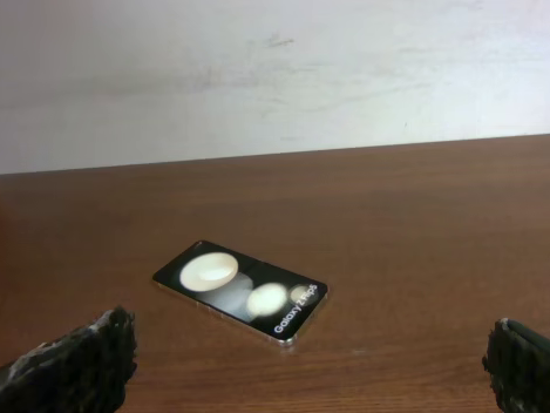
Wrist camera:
[request] The phone at (269, 297), relative to the gripper: left side or right side?
[1] left
[2] right
[reply] 1
